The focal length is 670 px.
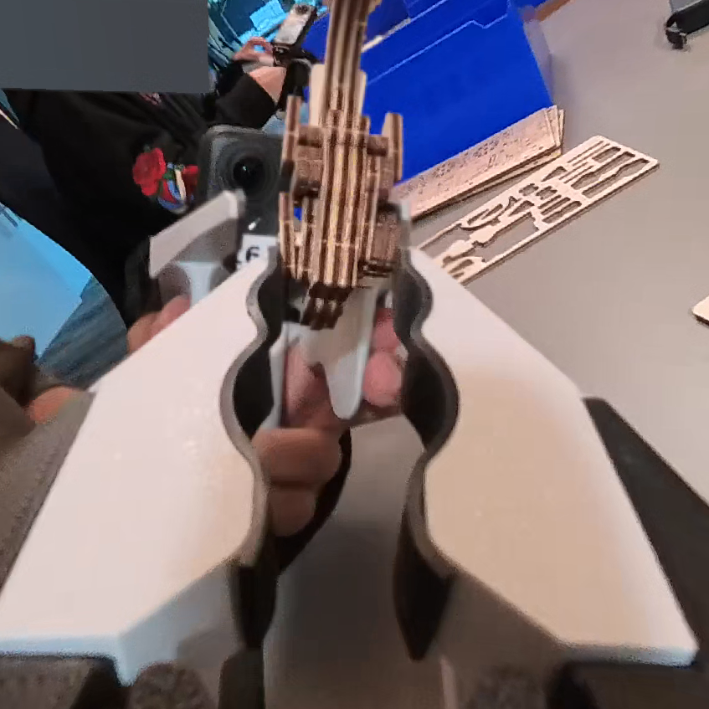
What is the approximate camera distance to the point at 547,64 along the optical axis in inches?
24.85

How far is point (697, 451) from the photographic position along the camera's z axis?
9.52 inches

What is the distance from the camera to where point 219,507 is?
0.078 m

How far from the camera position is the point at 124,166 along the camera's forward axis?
3.356ft

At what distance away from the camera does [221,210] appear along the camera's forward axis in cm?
16.9

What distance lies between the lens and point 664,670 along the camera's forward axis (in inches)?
2.52

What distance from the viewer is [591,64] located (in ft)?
1.999

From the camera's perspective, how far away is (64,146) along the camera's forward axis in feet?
3.432

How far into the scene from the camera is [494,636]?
70 millimetres
